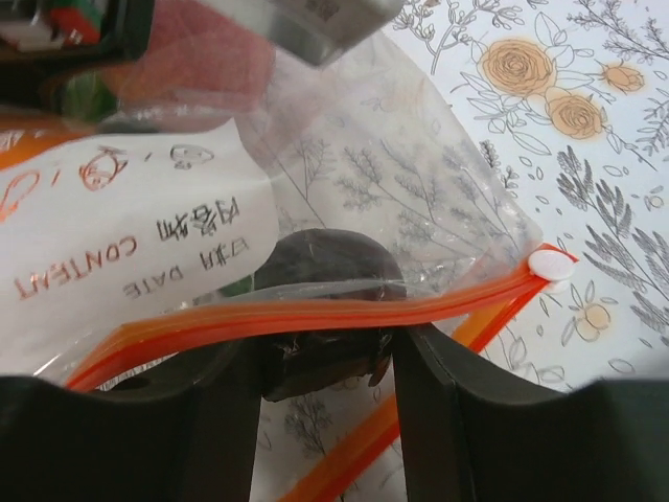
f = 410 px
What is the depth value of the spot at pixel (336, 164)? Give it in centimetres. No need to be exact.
Maybe 20 cm.
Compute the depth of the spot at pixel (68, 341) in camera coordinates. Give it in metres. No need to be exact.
It's roughly 0.09 m from the lens.
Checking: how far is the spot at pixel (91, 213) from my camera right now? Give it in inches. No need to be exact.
Somewhere near 4 in.
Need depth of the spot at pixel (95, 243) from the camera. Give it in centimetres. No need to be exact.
Roughly 9 cm.
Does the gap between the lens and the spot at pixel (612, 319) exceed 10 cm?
yes
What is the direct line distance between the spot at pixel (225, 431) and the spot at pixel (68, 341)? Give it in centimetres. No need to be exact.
Close to 4 cm.
